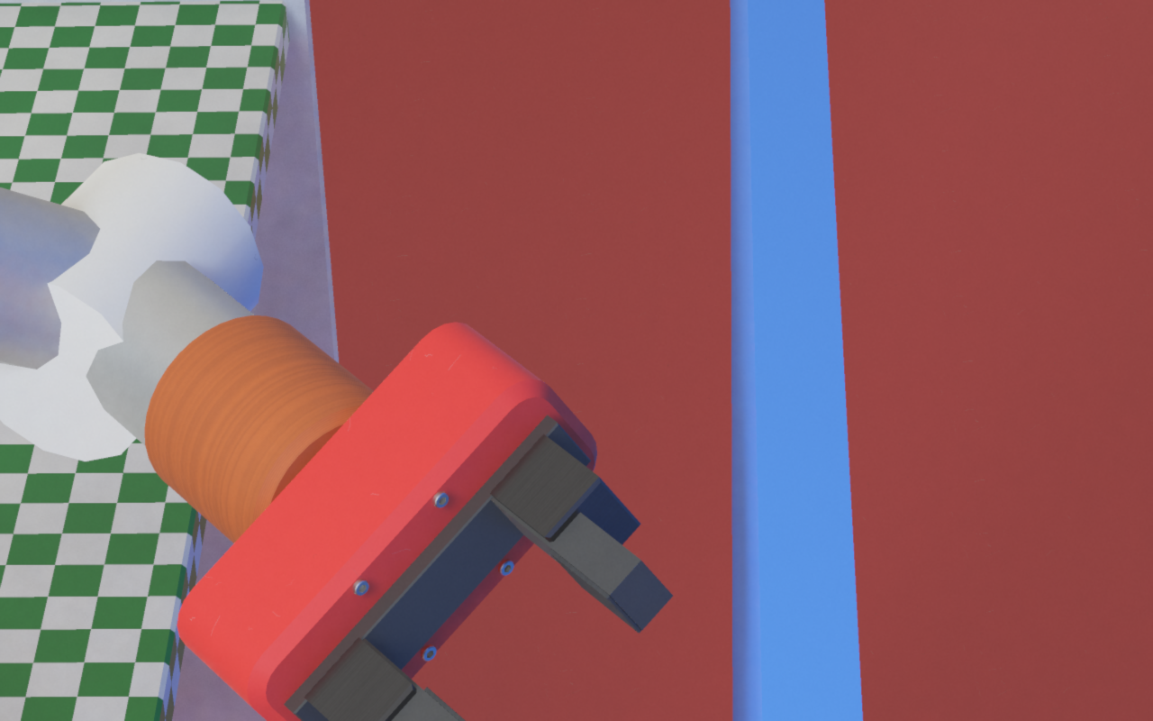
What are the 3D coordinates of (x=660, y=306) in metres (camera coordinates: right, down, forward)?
(0.069, -0.044, 3.003)

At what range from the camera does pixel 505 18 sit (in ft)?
11.087

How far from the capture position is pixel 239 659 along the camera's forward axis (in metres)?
1.049

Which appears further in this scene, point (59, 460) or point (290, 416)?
point (59, 460)

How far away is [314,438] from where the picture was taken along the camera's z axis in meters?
1.079

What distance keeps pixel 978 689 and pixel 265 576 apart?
1609 mm

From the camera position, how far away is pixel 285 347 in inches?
43.86

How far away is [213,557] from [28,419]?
1.052 meters

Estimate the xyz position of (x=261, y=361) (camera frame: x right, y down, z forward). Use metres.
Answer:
(-0.095, 0.000, 1.106)

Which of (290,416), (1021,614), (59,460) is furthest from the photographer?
(1021,614)

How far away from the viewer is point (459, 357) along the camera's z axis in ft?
3.514

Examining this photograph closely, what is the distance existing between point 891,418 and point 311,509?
1836mm

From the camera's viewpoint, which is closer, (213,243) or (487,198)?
(213,243)

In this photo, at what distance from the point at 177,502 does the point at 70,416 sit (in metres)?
0.471

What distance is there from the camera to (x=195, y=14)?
78.09 inches

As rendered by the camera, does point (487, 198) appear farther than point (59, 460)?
Yes

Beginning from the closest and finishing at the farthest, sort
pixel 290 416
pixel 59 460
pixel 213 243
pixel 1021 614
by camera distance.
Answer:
pixel 290 416, pixel 213 243, pixel 59 460, pixel 1021 614

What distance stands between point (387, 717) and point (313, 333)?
3.631 ft

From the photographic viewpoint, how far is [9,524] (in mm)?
1631

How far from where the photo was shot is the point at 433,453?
1.055 meters

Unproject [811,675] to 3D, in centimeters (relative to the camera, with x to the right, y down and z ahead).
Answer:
(4.8, 6.4, 74.2)

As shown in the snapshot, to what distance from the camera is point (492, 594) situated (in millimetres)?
2714

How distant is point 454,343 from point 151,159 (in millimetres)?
171
